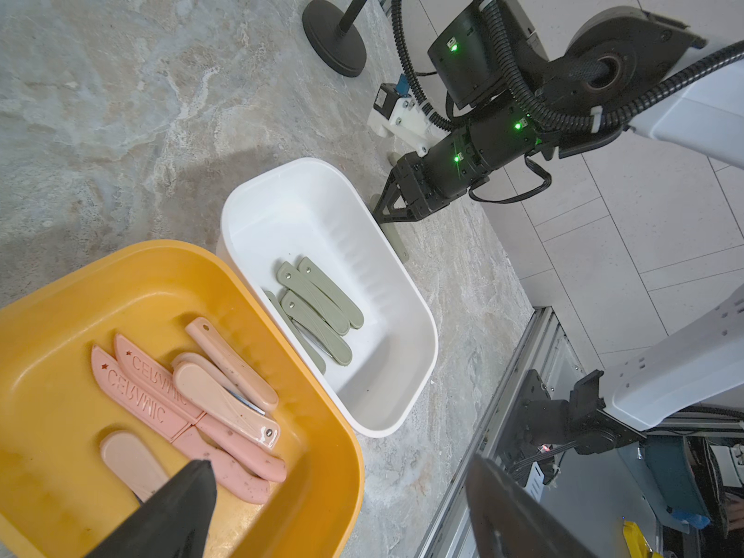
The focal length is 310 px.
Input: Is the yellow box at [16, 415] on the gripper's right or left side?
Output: The answer is left.
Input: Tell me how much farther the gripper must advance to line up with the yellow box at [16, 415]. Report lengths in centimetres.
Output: It's 7.3 centimetres.
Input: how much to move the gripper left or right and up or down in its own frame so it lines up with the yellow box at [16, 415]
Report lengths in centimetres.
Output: You'd move 19.9 centimetres left and 6.1 centimetres down.
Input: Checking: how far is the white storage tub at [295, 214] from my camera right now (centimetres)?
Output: Roughly 35.2 centimetres from the viewpoint.
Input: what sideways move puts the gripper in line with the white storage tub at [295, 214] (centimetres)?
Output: Something like 5.7 centimetres left.
